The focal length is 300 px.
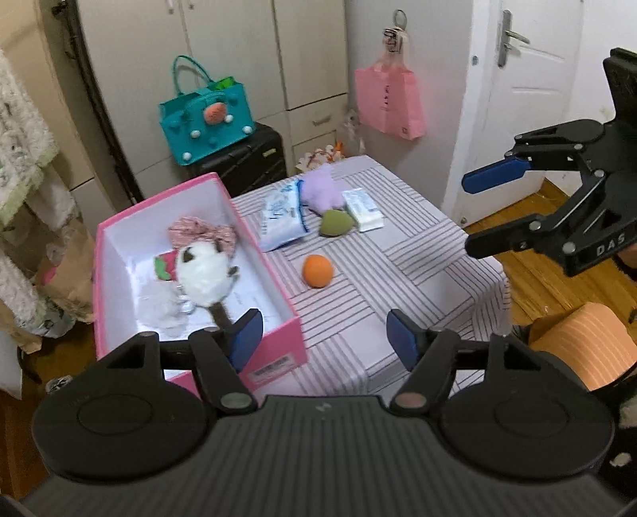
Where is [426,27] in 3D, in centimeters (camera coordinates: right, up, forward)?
(35.3, 73.0, 74.3)

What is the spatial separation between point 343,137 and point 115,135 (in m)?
1.02

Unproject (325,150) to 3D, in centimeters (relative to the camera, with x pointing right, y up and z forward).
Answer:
(2.4, 46.7, 140.3)

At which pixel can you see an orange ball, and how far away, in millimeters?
(317, 270), 374 millimeters

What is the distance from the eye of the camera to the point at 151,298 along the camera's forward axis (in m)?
0.33

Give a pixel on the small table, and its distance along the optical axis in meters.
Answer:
(417, 254), 0.418 meters

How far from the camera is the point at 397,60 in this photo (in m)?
0.91

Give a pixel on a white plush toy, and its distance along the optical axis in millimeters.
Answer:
(205, 274), 339 millimeters

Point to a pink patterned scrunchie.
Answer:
(198, 235)

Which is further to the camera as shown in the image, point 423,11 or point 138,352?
point 423,11

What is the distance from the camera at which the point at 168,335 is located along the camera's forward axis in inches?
13.26

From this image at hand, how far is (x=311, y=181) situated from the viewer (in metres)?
0.49

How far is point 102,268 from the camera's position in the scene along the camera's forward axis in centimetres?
30.8

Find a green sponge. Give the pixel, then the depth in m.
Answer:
[336, 223], 0.436 m

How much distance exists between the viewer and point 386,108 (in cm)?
103.1

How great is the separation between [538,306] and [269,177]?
1224mm

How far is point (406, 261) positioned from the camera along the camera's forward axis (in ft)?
1.35

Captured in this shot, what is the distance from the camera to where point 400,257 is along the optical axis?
0.42m

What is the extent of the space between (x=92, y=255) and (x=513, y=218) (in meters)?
1.96

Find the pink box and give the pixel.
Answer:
(278, 313)

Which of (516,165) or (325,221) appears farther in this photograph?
(325,221)

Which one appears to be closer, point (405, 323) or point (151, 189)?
point (405, 323)

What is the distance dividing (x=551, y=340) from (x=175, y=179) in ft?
4.51
